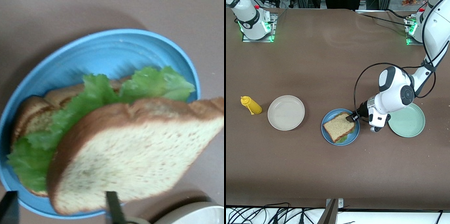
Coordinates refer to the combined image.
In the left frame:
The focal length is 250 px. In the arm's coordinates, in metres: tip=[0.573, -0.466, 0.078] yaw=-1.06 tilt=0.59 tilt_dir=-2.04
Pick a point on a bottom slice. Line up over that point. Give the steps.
Bottom slice: at (33, 114)
Going straight down, the gripper lands at: (60, 201)
Offset right in the picture: about -0.002 m
Offset up in the picture: about 0.033 m
Picture right, in the arm's axes = (cos(yaw), sin(yaw)) = (cos(-1.06), sin(-1.06)) = (0.489, -0.872)
Picture up, in the arm's axes = (-sin(yaw), cos(yaw)) = (0.872, 0.489)
Move = offset right * picture right + offset up * picture up = -0.002 * (0.489, -0.872) + 0.033 * (0.872, 0.489) = (0.028, 0.018) m
New position = tip + move = (0.573, -0.466) + (0.028, 0.018) = (0.601, -0.448) m
Distance to move = sqrt(0.028^2 + 0.018^2) = 0.033 m
Lined up to begin with (within 0.02 m)? 0.033 >= 0.02, so no
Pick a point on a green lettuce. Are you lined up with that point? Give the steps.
Green lettuce: at (62, 124)
Going straight down, the gripper lands at: (60, 201)
Offset right in the picture: about 0.012 m
Offset up in the picture: about 0.040 m
Picture right, in the arm's axes = (cos(yaw), sin(yaw)) = (cos(-1.06), sin(-1.06)) = (0.489, -0.872)
Picture up, in the arm's axes = (-sin(yaw), cos(yaw)) = (0.872, 0.489)
Move = offset right * picture right + offset up * picture up = 0.012 * (0.489, -0.872) + 0.040 * (0.872, 0.489) = (0.041, 0.009) m
New position = tip + move = (0.573, -0.466) + (0.041, 0.009) = (0.614, -0.457) m
Distance to move = sqrt(0.041^2 + 0.009^2) = 0.042 m
Lined up (within 0.02 m)? 0.042 >= 0.02, so no
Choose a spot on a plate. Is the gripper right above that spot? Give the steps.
Plate: at (128, 56)
Going straight down, the gripper lands at: (60, 201)
Offset right in the picture: about 0.087 m
Offset up in the picture: about 0.060 m
Picture right, in the arm's axes = (cos(yaw), sin(yaw)) = (cos(-1.06), sin(-1.06)) = (0.489, -0.872)
Picture up, in the arm's axes = (-sin(yaw), cos(yaw)) = (0.872, 0.489)
Move = offset right * picture right + offset up * picture up = 0.087 * (0.489, -0.872) + 0.060 * (0.872, 0.489) = (0.095, -0.047) m
New position = tip + move = (0.573, -0.466) + (0.095, -0.047) = (0.668, -0.513) m
Distance to move = sqrt(0.095^2 + (-0.047)^2) = 0.106 m
Lined up (within 0.02 m)? 0.106 >= 0.02, so no
